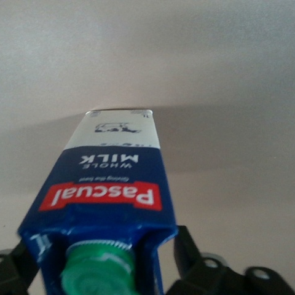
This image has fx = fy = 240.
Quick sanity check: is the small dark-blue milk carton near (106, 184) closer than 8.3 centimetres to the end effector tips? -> yes
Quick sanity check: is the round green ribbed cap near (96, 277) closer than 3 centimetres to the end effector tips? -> no
